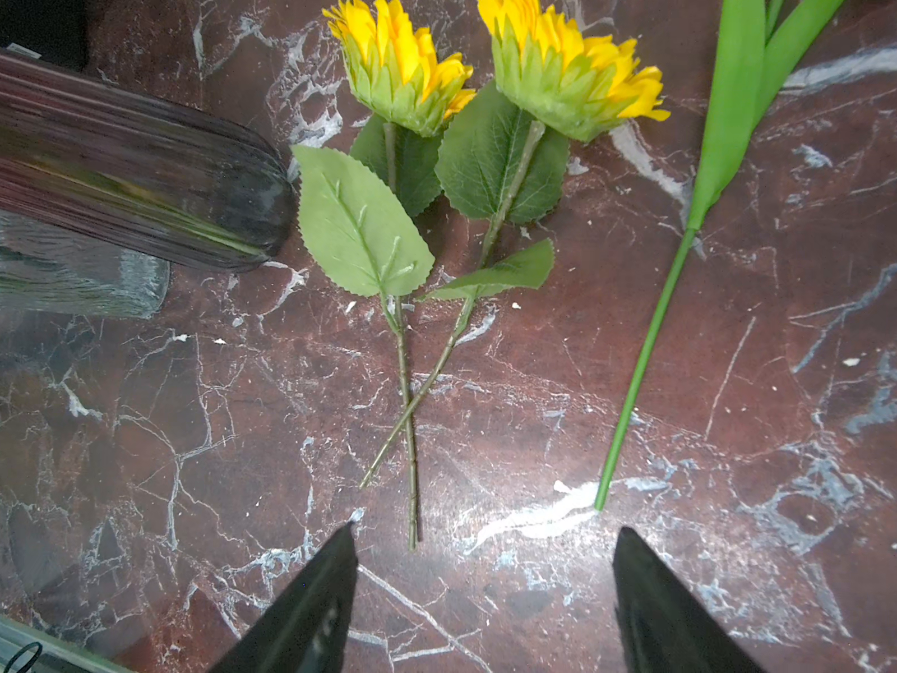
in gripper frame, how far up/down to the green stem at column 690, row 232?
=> The up/down move of the end effector in its own frame that lines it up with the green stem at column 690, row 232 is 4.5 cm up.
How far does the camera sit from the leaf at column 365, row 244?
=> Its depth is about 22.3 cm.
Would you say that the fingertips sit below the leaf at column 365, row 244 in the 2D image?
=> Yes.
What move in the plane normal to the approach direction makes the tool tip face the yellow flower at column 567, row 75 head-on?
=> The offset is 3.5 cm right and 10.6 cm up.
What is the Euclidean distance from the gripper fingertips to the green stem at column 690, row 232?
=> 16.8 cm, roughly.
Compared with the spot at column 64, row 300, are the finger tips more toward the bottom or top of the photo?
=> The finger tips are closer to the bottom edge than the spot at column 64, row 300.
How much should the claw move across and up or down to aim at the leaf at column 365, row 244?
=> The move is 7.0 cm left and 3.1 cm up.
